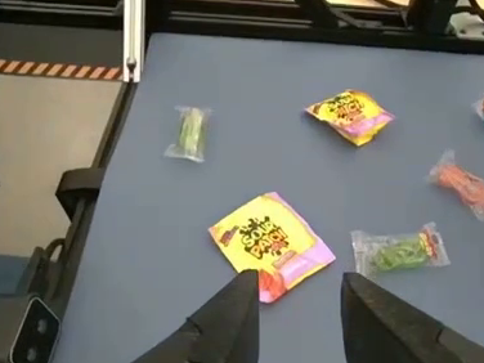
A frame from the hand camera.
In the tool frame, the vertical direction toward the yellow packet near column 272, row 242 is down.
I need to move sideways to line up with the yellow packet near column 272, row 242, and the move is 0.5 centimeters to the left.
